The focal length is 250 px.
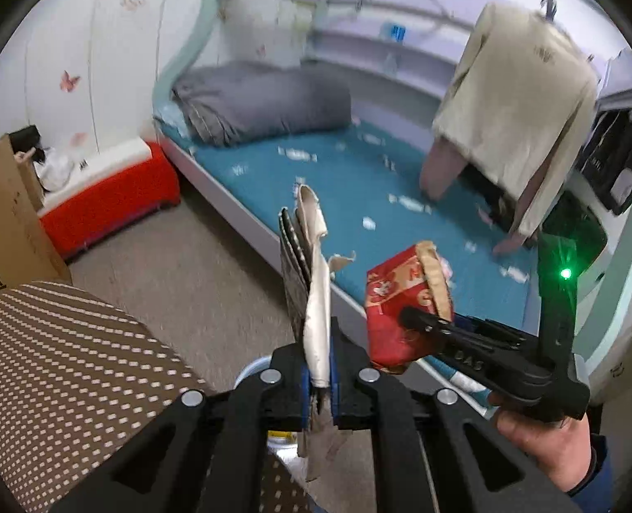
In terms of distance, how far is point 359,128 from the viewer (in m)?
1.439

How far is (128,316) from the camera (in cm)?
17.1

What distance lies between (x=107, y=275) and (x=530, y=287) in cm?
183.4

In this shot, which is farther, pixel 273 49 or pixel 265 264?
pixel 273 49

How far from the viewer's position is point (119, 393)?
0.413 feet

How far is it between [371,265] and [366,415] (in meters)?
0.597

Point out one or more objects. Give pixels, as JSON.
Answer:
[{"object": "cardboard box", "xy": [10, 218]}, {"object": "brown dotted cushion", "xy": [67, 382]}]

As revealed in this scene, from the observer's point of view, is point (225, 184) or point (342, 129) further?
point (342, 129)

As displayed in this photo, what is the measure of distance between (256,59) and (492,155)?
61.32 inches

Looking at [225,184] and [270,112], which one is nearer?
[225,184]

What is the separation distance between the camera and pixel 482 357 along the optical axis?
0.126m

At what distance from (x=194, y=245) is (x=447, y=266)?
42.70 inches

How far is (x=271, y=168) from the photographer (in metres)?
0.905

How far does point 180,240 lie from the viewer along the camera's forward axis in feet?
3.723

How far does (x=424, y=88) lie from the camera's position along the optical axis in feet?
3.643

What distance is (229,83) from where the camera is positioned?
0.930 metres

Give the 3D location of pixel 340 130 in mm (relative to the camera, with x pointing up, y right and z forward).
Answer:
(731, 141, 1336)

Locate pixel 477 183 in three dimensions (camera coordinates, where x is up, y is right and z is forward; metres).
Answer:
(0.390, 0.857, 1.105)
